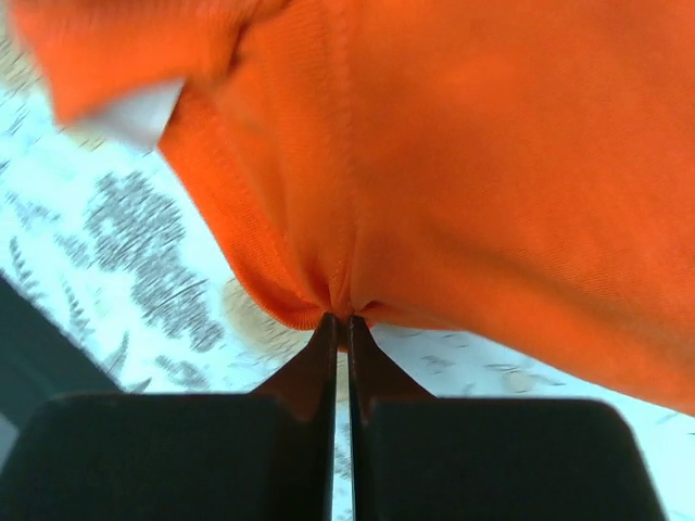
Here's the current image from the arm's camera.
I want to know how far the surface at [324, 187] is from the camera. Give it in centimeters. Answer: 13.1 cm.
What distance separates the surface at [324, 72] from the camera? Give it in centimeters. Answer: 11.8 cm.
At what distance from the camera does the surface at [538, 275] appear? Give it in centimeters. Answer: 12.2 cm.
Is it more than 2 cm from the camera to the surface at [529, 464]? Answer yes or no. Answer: Yes.
